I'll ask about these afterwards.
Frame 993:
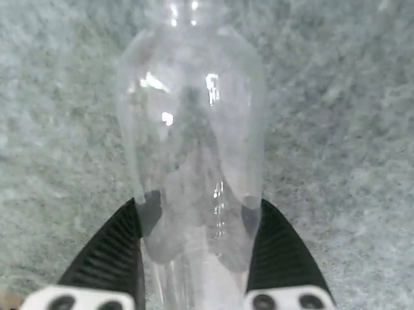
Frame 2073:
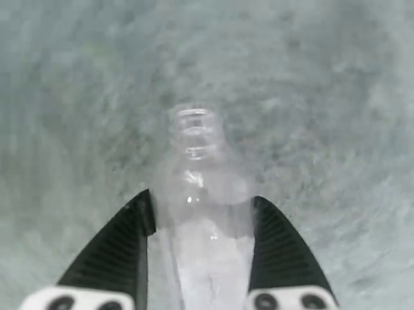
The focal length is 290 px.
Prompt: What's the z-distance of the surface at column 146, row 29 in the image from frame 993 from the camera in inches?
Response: 4.1 in

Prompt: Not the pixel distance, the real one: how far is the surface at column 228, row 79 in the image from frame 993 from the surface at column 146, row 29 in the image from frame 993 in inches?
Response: 1.4 in

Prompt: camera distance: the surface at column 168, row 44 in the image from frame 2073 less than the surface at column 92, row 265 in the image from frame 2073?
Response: no

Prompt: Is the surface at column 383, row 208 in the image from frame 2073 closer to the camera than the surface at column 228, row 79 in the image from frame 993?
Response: no

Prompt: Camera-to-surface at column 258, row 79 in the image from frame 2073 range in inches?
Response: 4.8 in

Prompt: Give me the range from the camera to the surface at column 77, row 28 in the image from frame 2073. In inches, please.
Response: 4.0 in

